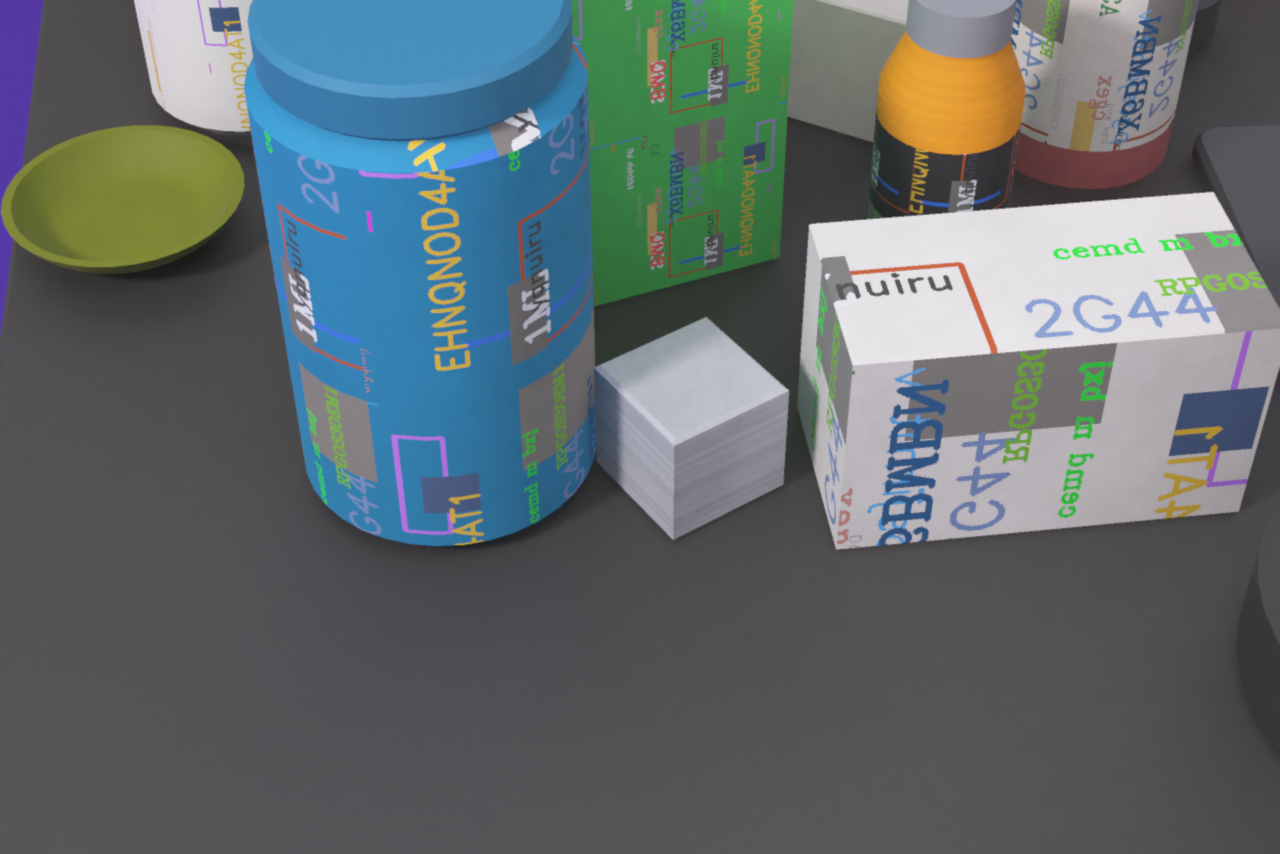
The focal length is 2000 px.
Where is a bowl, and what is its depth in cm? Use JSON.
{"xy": [123, 198], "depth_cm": 65.4}
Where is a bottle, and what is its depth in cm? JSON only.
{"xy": [948, 112], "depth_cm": 56.5}
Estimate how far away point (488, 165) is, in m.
0.457
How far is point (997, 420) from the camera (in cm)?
51.5
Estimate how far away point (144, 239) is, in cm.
63.8
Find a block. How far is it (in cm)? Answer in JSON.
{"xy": [690, 426], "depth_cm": 52.3}
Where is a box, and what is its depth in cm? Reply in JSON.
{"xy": [1033, 368], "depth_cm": 50.4}
